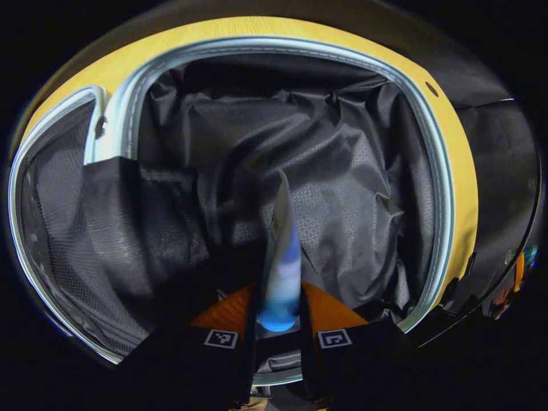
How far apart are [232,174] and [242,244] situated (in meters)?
0.06

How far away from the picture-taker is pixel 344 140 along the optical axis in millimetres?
144

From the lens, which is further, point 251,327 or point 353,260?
point 353,260

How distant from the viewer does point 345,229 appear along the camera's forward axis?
0.15m

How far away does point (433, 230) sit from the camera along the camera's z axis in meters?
0.12

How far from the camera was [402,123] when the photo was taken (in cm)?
12.0

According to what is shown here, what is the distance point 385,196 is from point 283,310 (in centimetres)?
14.8

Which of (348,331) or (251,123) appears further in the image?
(251,123)

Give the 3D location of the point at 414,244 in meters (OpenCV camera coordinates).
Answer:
(0.141, 0.045, 0.138)

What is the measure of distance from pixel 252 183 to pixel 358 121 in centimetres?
12.4

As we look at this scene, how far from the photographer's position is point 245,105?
0.409 feet

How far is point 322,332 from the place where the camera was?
0.07m

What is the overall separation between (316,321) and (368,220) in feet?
0.38

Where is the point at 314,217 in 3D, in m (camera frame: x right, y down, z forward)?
(0.032, 0.011, 0.139)

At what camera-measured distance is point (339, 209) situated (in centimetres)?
14.5

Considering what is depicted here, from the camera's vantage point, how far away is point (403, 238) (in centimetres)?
14.9

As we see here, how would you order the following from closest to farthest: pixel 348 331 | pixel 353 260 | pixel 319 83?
pixel 348 331 → pixel 319 83 → pixel 353 260

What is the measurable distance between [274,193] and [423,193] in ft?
0.44

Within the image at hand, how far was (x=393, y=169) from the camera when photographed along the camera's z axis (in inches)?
5.76

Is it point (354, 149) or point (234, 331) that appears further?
point (354, 149)

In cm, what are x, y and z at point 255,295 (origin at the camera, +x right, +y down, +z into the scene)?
(-1.4, 7.2, 11.2)

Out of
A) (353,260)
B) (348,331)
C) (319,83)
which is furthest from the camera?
(353,260)

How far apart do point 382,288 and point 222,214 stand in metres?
0.19
